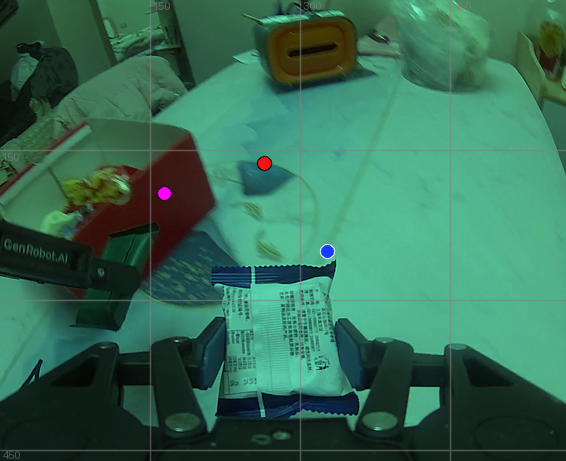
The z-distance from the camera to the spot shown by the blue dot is 34.0 cm.
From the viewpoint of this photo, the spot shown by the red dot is 46.7 cm away.
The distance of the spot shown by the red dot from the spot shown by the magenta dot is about 17.2 cm.
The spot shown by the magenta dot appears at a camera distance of 33.7 cm.
